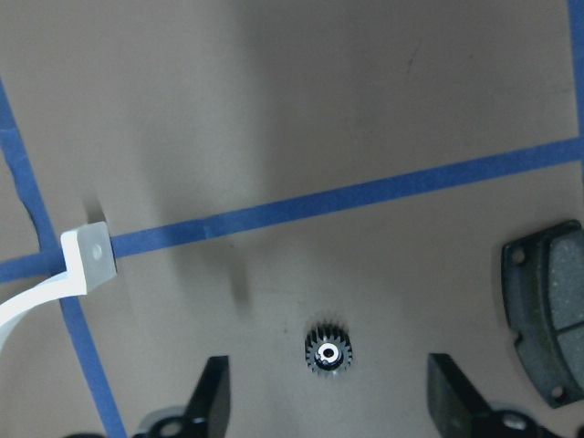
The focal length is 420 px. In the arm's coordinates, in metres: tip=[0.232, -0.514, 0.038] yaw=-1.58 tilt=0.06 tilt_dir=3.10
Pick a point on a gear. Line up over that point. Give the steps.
Gear: pixel (327, 346)
Where the gripper would land: (322, 332)
Offset right in the image ~ 0.002 m
Offset up in the image ~ -0.006 m
Image right, in the arm's axes = (cos(yaw), sin(yaw)) = (cos(-1.58), sin(-1.58)) = (-0.009, -1.000)
Image up, in the arm's axes = (-sin(yaw), cos(yaw)) = (1.000, -0.009)
Move = offset right * image right + offset up * image up = 0.002 * (-0.009, -1.000) + (-0.006) * (1.000, -0.009) = (-0.006, -0.002) m
New position = tip + move = (0.232, -0.514) + (-0.006, -0.002) = (0.226, -0.516) m
Distance to move = sqrt((-0.006)**2 + (-0.002)**2) = 0.006 m
Lined up already (within 0.02 m)? 0.006 < 0.02, so yes
